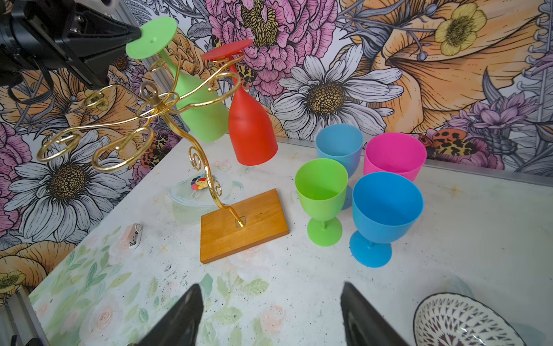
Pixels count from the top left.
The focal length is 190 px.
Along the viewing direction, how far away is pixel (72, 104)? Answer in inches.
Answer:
22.5
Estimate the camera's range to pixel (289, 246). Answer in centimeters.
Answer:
42.7
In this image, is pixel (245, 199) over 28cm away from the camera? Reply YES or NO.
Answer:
YES.
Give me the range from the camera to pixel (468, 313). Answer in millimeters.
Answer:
266
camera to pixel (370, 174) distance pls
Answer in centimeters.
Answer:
28.7
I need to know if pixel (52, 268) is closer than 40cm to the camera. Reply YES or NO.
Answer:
NO.
